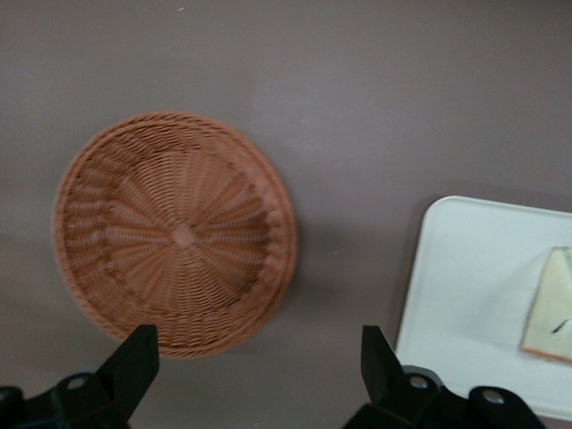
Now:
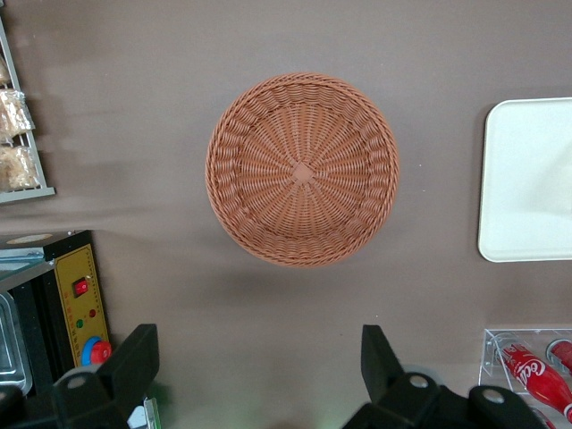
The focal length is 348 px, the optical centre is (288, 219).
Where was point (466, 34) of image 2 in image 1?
[415, 103]
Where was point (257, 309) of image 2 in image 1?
hidden
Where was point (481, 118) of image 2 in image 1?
[419, 210]
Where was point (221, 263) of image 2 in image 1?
[75, 321]
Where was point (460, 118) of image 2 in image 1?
[394, 205]
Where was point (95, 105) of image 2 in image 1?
out of view
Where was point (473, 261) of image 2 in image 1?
hidden
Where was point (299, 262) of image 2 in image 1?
hidden
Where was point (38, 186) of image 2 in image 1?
out of view
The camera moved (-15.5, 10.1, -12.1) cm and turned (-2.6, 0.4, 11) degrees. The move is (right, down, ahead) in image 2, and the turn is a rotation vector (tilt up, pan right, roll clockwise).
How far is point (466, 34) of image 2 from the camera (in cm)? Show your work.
In image 1: (415, 103)
Lens distortion: small
Corrected for the turn = (415, 103) rotated by (2.6, -0.4, -11) degrees = (388, 63)
Disparity in x = 388 − 466 = -78 px
Pixels from centre = 388 − 288 = 100 px
Depth = (focal length × move right − pixels from centre × move ahead) ÷ disparity = (348 × (-15.5) − 100 × (-12.1)) ÷ (-78) = (-5394 − (-1210)) ÷ (-78) = -4184 ÷ (-78) = 53.6 cm
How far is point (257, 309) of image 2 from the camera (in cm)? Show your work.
In image 1: hidden, so can't triangulate
Depth ≈ 62.9 cm
